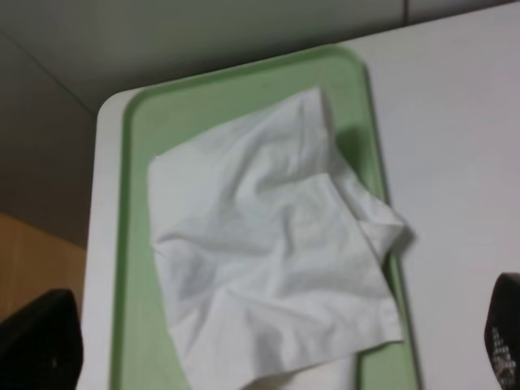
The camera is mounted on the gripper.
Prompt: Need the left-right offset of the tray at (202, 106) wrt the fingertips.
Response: Left: 0.067 m.

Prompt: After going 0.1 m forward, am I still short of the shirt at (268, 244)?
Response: Yes.

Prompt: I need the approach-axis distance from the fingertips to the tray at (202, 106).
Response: Roughly 0.426 m.

